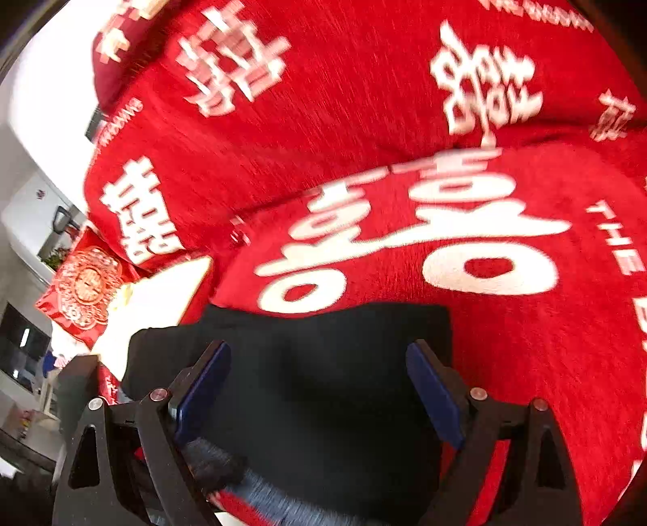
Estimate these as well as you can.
ok so the spot at pixel [284, 127] and the spot at pixel [466, 410], which one is further away from the camera in this shot
The spot at pixel [284, 127].
How much is the distance from the spot at pixel [415, 90] to the spot at pixel [149, 125]? Give it in centimetres.
Around 57.9 cm.
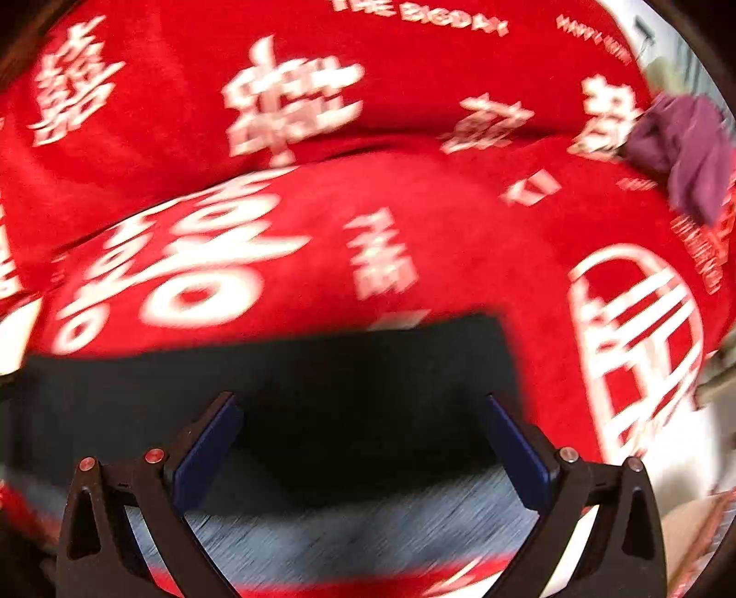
ok so the spot at pixel [359, 554] and the spot at pixel [343, 270], which one is further away from the camera in this shot
The spot at pixel [343, 270].
How much is the distance from the spot at pixel [508, 149] to the spot at pixel [260, 203]? Give it in centimetres.
Around 41.5 cm.
